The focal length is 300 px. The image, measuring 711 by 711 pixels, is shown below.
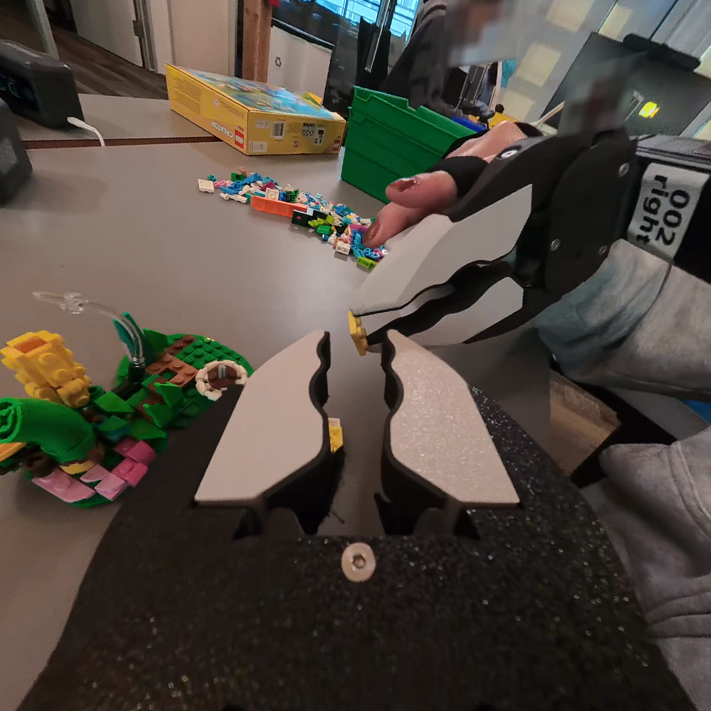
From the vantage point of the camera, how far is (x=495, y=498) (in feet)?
0.21

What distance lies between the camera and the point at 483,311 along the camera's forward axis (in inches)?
6.20

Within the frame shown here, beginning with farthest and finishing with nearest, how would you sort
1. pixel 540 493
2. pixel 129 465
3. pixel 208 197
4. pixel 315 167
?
pixel 315 167
pixel 208 197
pixel 129 465
pixel 540 493

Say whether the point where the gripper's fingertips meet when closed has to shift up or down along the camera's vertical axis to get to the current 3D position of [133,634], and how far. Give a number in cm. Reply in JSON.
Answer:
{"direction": "down", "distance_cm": 4.8}

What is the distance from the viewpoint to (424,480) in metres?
0.07

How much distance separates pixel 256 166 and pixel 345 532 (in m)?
0.52

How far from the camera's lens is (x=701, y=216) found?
122 mm

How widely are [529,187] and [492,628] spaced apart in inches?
5.88

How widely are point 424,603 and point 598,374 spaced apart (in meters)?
0.37

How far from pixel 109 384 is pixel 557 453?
1.51m

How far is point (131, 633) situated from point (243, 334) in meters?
0.20

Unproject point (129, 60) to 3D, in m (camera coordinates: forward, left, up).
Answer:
(3.307, 2.502, 3.274)

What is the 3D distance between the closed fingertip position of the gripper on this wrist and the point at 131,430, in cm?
11.9

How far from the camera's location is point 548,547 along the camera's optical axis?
5.5cm

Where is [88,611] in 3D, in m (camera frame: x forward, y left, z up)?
(0.047, 0.042, -0.040)

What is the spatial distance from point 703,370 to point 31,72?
0.70m

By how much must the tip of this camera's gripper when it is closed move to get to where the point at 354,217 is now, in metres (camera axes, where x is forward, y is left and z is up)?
(0.267, 0.002, 0.180)

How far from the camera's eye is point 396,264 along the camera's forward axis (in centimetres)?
12.9

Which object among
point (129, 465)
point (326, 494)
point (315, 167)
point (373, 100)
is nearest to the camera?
point (129, 465)

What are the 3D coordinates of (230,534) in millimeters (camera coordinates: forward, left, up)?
(56, 24, -34)

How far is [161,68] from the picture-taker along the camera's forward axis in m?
3.34

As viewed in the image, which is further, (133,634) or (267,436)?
(267,436)

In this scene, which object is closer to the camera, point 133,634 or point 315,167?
point 133,634

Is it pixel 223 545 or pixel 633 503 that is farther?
pixel 633 503

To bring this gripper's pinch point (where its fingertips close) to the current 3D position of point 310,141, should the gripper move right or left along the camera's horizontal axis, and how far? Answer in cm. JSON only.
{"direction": "left", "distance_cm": 8.6}

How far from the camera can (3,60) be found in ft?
1.02

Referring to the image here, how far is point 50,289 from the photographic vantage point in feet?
0.67
